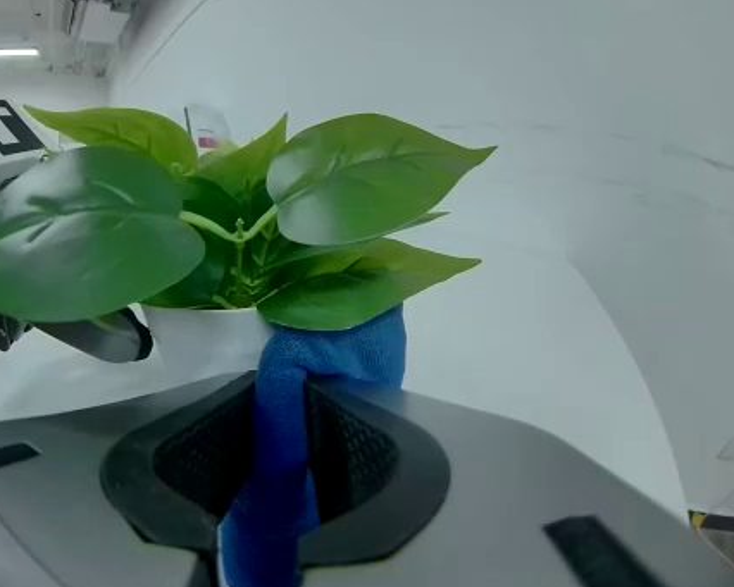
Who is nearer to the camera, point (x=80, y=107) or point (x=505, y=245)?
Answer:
point (x=505, y=245)
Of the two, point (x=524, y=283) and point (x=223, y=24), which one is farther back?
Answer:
point (x=223, y=24)
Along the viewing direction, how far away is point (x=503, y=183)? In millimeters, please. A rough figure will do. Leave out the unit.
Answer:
619
